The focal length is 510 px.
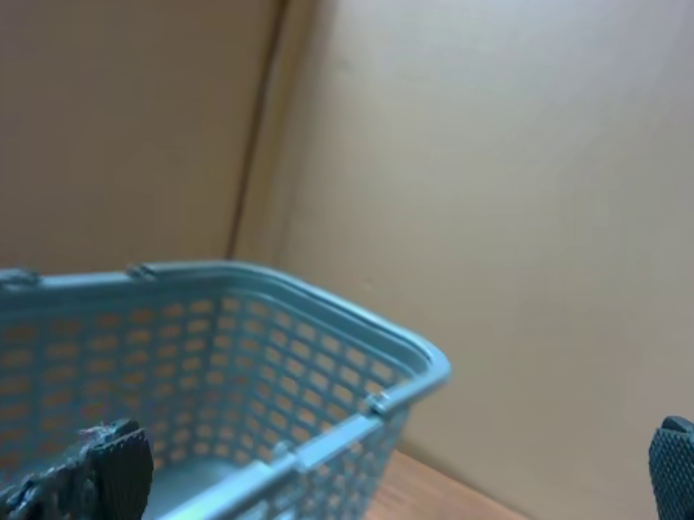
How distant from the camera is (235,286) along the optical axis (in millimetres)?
612

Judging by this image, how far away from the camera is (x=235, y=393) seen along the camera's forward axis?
641mm

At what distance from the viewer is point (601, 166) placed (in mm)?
636

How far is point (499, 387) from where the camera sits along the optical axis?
28.57 inches

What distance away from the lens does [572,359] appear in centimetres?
67.2

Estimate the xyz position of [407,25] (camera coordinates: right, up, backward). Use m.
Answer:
(0.092, 0.352, -0.753)

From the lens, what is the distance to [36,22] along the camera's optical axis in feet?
1.691

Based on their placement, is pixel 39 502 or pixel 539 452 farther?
pixel 539 452

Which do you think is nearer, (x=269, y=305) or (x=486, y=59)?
(x=269, y=305)

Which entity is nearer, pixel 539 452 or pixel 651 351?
pixel 651 351

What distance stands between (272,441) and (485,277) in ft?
1.205

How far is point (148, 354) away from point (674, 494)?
0.535 meters

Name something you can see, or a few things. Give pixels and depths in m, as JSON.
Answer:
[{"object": "basket", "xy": [218, 376], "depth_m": 0.634}]

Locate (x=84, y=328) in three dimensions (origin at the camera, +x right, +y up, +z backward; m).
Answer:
(-0.233, -0.061, -0.477)

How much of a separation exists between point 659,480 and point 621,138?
646 mm

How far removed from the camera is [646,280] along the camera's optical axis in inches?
24.32

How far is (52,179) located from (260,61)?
13.36 inches

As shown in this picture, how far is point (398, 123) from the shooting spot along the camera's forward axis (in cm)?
77.3
